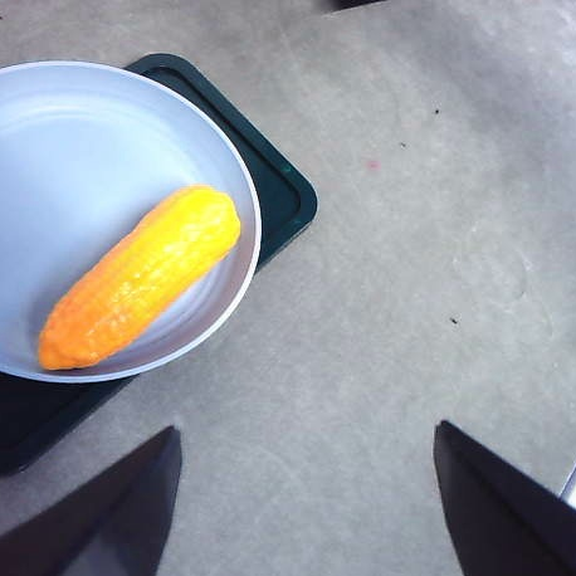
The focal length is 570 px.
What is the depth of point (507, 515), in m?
0.09
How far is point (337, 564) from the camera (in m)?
0.32
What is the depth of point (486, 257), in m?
0.44
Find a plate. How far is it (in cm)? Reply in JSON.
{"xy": [13, 165], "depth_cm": 33.4}
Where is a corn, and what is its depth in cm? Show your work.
Position in the image: (140, 278)
Edge pixels: (44, 368), (227, 196)
Size in pixels = √((227 - 44)² + (368 - 196)²) = 251 px
Actual size ≈ 13.4 cm
Depth = focal length · actual size / size in pixels = 570 · 13.4 / 251 = 30.4 cm
